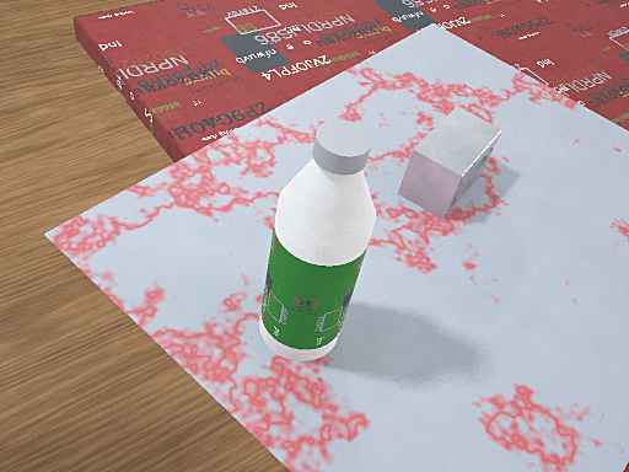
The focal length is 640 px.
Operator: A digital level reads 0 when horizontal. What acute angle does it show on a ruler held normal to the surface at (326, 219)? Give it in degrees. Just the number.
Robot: 25
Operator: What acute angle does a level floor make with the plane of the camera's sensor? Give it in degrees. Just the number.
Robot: 43
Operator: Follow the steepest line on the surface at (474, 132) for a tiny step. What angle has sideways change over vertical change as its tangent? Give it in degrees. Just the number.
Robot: 90
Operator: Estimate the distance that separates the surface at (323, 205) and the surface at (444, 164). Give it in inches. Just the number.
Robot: 8.5
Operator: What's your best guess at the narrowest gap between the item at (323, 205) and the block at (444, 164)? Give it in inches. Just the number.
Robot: 5.7
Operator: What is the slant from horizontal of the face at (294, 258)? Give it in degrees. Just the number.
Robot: 90
